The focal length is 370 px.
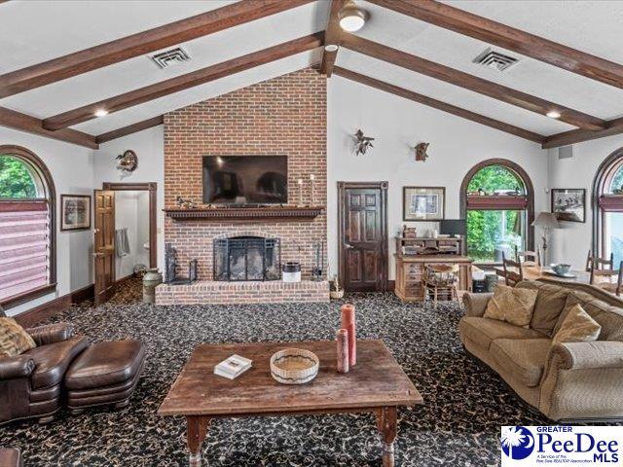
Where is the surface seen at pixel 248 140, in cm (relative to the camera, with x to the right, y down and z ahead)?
(-116, -172, 677)

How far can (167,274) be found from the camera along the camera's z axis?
660cm

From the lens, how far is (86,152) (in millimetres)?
6695

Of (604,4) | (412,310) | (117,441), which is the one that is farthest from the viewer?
(412,310)

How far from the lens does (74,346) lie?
3.26 m

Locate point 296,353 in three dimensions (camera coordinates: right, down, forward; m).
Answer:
(-0.11, 0.90, 2.74)

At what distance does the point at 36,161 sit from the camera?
539 centimetres

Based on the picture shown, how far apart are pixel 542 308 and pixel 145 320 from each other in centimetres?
512

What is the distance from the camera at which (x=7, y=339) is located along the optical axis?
3.07 m

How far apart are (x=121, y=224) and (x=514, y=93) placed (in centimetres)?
842

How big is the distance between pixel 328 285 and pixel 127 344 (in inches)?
147

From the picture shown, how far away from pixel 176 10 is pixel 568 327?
14.9 feet

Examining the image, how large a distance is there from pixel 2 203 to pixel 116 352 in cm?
327

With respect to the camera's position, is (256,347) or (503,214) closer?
(256,347)

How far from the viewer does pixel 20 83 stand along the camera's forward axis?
3.87 m

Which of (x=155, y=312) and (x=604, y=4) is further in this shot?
(x=155, y=312)

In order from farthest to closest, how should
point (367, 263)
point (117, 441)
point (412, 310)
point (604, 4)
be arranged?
1. point (367, 263)
2. point (412, 310)
3. point (604, 4)
4. point (117, 441)

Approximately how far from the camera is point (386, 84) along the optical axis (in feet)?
22.4

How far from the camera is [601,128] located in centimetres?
567

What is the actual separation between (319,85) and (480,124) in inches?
127

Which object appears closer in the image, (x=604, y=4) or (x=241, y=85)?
(x=604, y=4)

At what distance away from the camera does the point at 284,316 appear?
5578 millimetres

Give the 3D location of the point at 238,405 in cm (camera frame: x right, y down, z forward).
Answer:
(-43, 102, 218)
